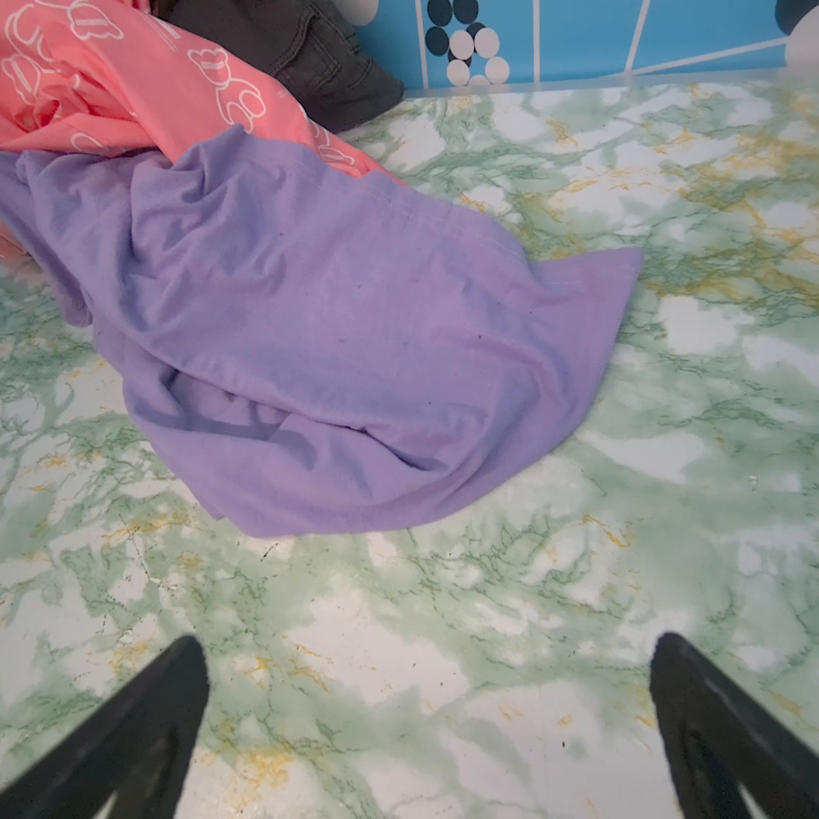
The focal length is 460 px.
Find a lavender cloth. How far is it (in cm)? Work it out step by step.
Location: (355, 362)
Edges: (210, 513), (320, 158)
Apparent size = sqrt((320 - 210)**2 + (513 - 158)**2) = 372 px
Physical size ~ 27.1 cm
Distance from the camera = focal length * physical size / apparent size = 460 * 27.1 / 372 = 33.5 cm
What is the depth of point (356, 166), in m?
0.390
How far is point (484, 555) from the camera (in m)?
0.266
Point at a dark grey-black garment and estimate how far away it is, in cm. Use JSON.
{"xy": [291, 38], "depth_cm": 40.6}
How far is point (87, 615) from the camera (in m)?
0.314
